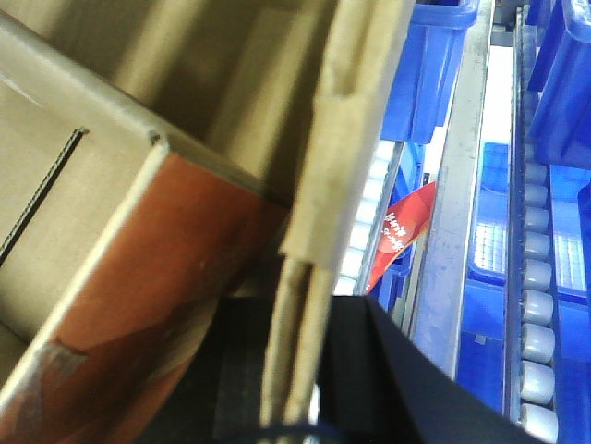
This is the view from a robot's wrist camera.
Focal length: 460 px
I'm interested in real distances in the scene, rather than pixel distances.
d(pixel (396,25), pixel (297,213)): 0.040 meters.
dist pixel (332,13) to pixel (230,64): 0.071 meters.
3D distance between pixel (104,199) and pixel (204,275): 0.150 meters.
pixel (436,22) vs pixel (104,199) closest: Pixel (104,199).
sensor-to-pixel (230,64) distance: 0.286 meters.
depth at pixel (297,213): 0.078 meters.
depth to pixel (204,275): 0.143 meters.
depth to pixel (332,13): 0.285 meters.
